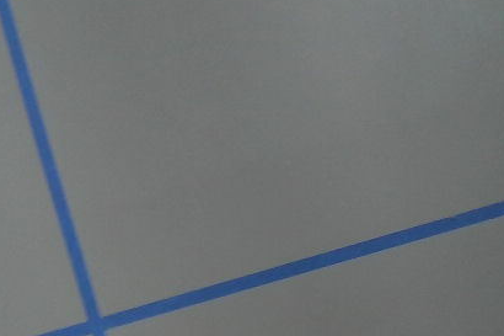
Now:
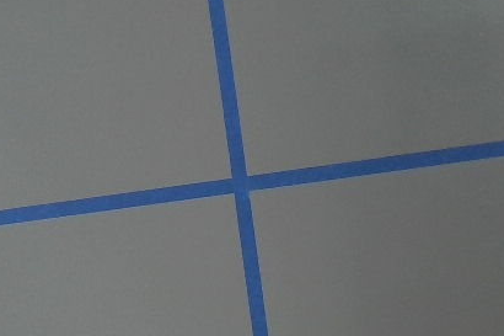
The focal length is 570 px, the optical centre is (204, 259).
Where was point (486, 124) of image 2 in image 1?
[313, 237]
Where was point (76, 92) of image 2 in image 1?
out of view
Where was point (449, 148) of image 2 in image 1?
[284, 262]
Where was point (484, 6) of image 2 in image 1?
[296, 132]
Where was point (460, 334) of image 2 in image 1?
out of view
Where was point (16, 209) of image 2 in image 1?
out of view
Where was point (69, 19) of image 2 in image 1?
out of view
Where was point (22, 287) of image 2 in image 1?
out of view
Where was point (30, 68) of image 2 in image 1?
out of view
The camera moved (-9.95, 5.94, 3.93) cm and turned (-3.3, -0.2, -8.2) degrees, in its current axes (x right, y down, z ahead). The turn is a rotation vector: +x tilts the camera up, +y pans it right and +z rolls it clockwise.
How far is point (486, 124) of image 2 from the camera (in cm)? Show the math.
Match in image 1: (313, 237)
Lens distortion: small
Without the rotation = (313, 237) rotated by (3.3, 0.2, 8.2) degrees = (320, 220)
Disparity in x = 320 - 486 = -166 px
Pixels from centre = 320 - 204 = 116 px
Depth = (focal length * move right - pixels from centre * move ahead) / disparity = (570 * (-9.95) - 116 * 3.93) / (-166) = (-5671.5 - 455.88) / (-166) = -6127.38 / (-166) = 36.9 cm
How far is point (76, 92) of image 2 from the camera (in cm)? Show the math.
Match in image 1: out of view, so can't triangulate
Estimated depth ≈ 37.9 cm
